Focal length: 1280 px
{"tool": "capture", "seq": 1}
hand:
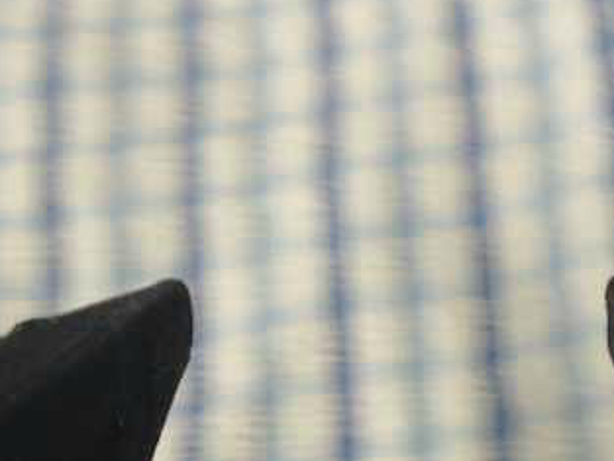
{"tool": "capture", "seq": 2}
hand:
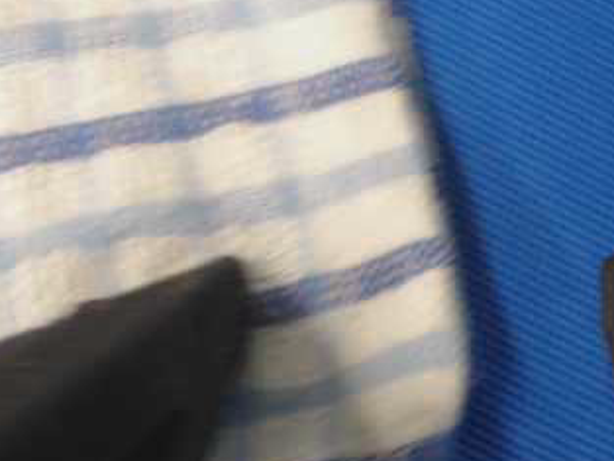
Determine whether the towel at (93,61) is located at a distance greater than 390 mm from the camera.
nope
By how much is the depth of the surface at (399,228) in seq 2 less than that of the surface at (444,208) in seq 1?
64 mm
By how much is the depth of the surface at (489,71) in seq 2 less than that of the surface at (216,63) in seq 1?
74 mm
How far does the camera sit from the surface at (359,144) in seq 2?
165 mm
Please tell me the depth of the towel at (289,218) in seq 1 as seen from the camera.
232 mm
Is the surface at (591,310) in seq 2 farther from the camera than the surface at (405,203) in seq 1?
nope
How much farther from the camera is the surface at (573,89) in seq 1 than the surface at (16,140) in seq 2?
69 mm
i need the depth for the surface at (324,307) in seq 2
159 mm
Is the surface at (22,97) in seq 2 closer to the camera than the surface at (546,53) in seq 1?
yep
